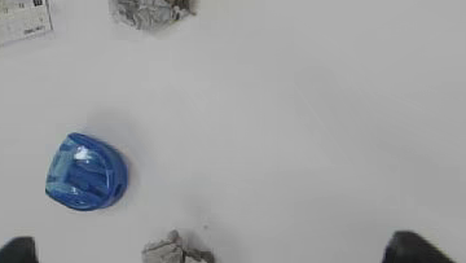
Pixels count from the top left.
If I'm looking through this camera, how far away is the blue pencil sharpener at (x=88, y=172)?
33.1 cm or so.
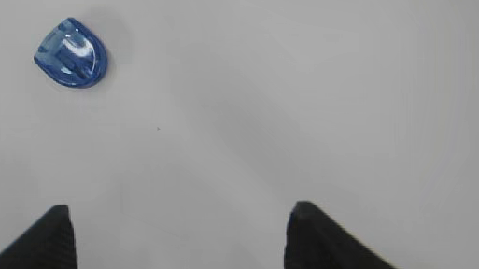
If I'm looking through this camera, how far away is the blue pencil sharpener at (x=71, y=54)?
27.7 cm or so.
